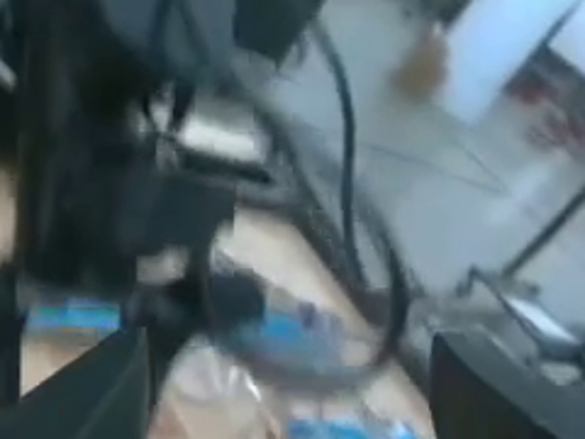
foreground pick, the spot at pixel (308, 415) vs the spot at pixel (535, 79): The spot at pixel (308, 415).
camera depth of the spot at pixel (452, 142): 4.79 m.
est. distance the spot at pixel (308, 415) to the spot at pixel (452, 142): 4.31 m.
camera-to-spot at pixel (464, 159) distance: 4.66 m.
